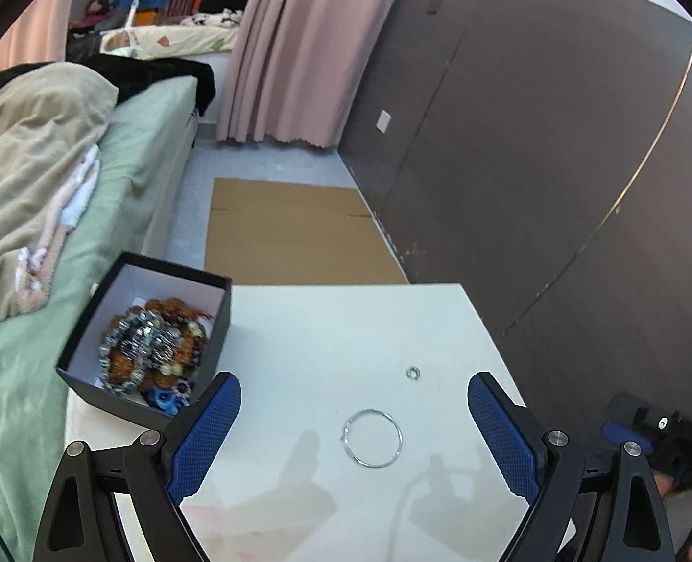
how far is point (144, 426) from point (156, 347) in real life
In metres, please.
Around 0.062 metres, point to point.
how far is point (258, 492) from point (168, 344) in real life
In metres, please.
Around 0.126 metres, point to point.
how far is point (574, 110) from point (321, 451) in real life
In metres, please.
Around 0.792 metres, point to point.
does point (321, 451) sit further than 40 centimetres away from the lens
No.
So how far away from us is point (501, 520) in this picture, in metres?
The depth is 0.182 metres.
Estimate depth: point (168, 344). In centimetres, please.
The depth is 19.2 centimetres.
